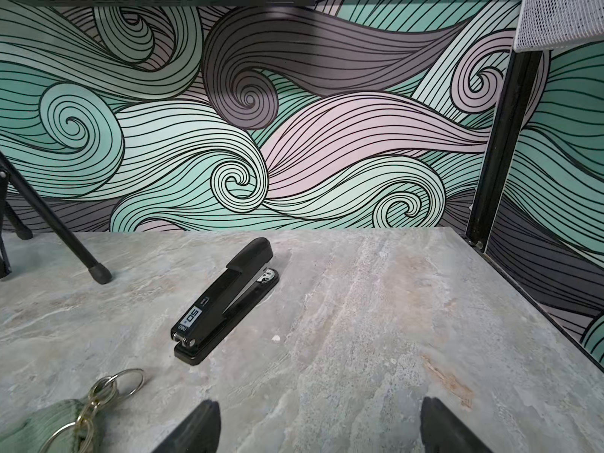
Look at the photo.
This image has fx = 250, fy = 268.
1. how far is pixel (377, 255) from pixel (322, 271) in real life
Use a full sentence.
From pixel (322, 271) to pixel (377, 255) it is 8.9 cm.
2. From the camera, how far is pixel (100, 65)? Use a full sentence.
Relative to the camera, pixel (100, 65) sits at a depth of 44.3 cm.
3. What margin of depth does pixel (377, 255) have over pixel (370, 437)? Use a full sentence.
Relative to pixel (370, 437), pixel (377, 255) is further back by 18.4 cm.
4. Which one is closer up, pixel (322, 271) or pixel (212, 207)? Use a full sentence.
In the comparison between pixel (322, 271) and pixel (212, 207), the closer to the camera is pixel (322, 271).
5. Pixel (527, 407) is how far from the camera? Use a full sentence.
The z-distance from the camera to pixel (527, 407) is 20.1 cm.
